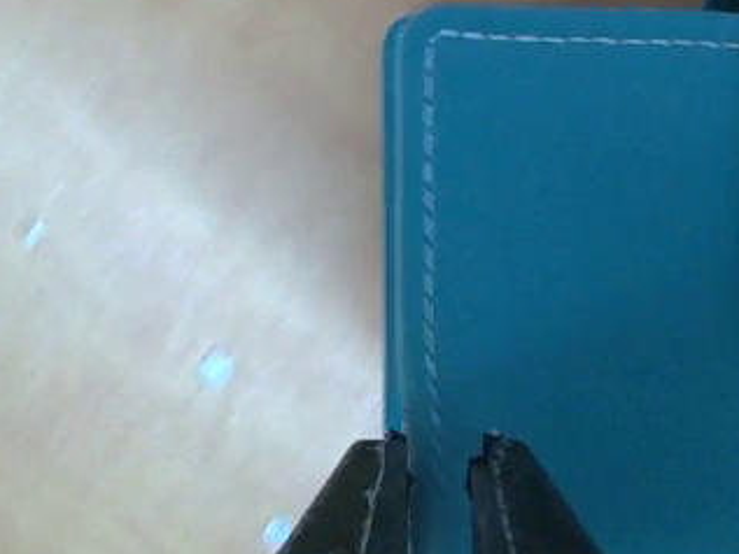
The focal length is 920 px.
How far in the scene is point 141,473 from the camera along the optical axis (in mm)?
150

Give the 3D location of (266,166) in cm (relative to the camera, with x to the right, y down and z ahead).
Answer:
(-1.5, -1.6, 13.2)

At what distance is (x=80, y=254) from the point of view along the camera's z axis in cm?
14.0

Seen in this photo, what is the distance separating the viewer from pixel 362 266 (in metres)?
0.14

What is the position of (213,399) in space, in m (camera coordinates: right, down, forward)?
(-0.024, 0.018, 0.145)

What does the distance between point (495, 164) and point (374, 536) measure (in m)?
0.04

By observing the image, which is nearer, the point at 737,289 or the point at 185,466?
the point at 737,289

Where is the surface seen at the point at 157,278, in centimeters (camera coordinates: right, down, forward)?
(-3.1, 0.0, 14.0)

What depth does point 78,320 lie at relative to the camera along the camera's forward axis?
0.14 meters

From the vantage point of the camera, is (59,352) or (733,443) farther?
(59,352)

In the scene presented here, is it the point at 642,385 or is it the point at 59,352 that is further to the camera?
the point at 59,352

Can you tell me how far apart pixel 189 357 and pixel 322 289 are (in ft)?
0.08

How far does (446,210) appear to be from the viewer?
96 millimetres

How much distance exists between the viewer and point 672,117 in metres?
0.10

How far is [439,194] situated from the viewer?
0.315 ft

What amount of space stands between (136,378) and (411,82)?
0.07 m

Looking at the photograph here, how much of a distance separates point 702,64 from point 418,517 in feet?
0.19

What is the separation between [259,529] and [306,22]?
0.08m

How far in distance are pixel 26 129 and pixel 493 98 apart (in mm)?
74

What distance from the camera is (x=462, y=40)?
0.315 feet

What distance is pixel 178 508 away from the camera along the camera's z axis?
5.96 inches
